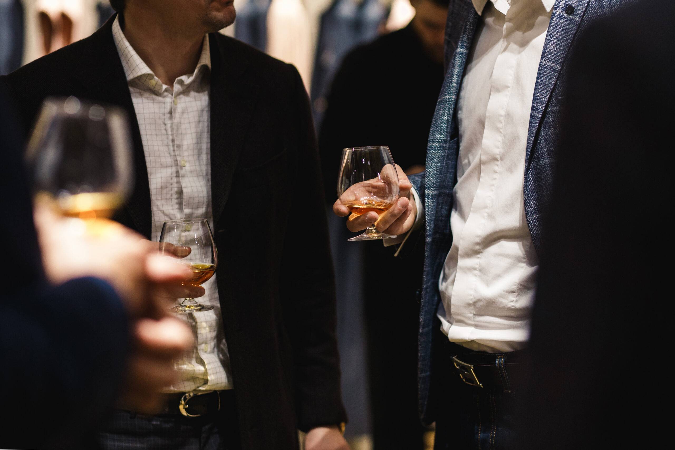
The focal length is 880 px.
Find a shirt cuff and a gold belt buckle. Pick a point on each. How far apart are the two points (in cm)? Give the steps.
Shirt cuff: at (414, 225), depth ≈ 109.6 cm
Gold belt buckle: at (190, 396), depth ≈ 102.6 cm
Offset in the image plane ≈ 33.1 cm
Depth offset = 109.6 − 102.6 = 7.0 cm
Straight-line distance = √(offset in the image plane² + depth offset²) = √(33.1² + 7.0²) = 33.8 cm
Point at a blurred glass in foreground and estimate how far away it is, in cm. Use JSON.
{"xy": [81, 157], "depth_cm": 67.5}
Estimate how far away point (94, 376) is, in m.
0.65
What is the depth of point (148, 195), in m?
1.03
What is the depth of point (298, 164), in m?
1.14
